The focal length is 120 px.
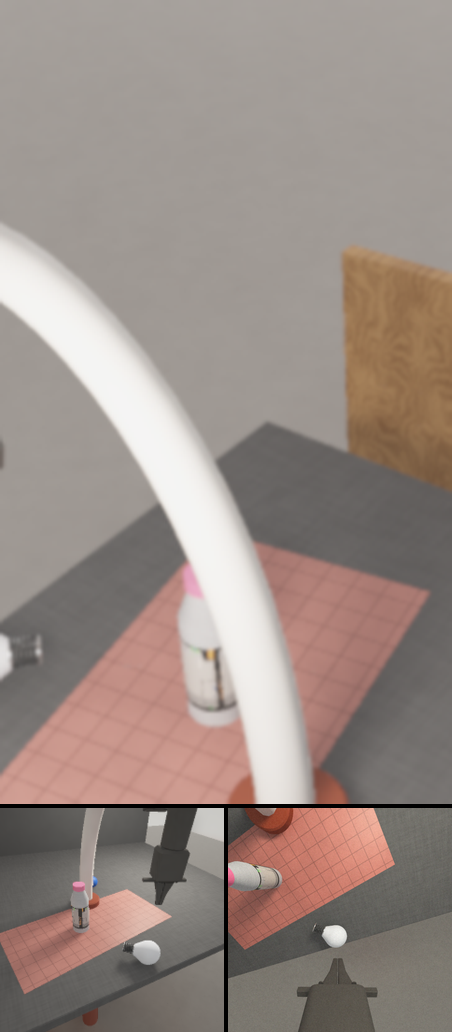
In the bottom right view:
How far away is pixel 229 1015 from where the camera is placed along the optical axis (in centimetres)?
159.2

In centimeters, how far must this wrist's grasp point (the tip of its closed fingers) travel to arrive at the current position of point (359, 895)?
17.7

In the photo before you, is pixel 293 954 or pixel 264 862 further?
pixel 293 954

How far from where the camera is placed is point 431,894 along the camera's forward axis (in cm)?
29.4

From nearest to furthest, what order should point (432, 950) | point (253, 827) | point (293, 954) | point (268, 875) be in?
point (268, 875) < point (253, 827) < point (293, 954) < point (432, 950)

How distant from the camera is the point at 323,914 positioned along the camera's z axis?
31.2cm

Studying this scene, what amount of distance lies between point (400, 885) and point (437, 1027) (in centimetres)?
241.8

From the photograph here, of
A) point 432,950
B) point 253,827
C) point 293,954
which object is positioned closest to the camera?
point 253,827

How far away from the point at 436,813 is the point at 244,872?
1.249ft

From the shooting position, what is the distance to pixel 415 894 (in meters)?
0.29

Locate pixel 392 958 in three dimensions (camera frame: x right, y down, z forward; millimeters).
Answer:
(576, 421, 1297)

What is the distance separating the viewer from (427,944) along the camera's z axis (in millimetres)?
1244

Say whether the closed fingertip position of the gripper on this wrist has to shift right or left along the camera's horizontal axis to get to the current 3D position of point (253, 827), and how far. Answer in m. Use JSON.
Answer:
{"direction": "left", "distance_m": 0.183}

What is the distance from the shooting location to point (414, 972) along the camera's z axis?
53.37 inches

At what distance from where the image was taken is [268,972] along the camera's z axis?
136.7 centimetres

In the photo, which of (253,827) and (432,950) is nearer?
(253,827)

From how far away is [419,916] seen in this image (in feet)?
1.02

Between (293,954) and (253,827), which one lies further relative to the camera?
(293,954)

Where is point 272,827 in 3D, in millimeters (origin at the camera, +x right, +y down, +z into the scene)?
(-135, -185, 236)

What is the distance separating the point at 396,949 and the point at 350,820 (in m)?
1.28

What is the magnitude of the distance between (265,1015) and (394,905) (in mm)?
2178

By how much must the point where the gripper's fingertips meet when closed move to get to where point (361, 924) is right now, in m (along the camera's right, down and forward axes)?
(0.060, -0.049, 0.140)

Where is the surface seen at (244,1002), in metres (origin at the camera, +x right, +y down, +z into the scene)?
(-1.231, 1.061, 1.517)

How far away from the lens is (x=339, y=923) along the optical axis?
0.32m

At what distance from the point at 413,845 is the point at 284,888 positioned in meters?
0.31

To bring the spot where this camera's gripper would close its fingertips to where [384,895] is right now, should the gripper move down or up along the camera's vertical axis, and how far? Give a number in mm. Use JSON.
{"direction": "up", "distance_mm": 122}

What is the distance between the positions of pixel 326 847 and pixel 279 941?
0.28m
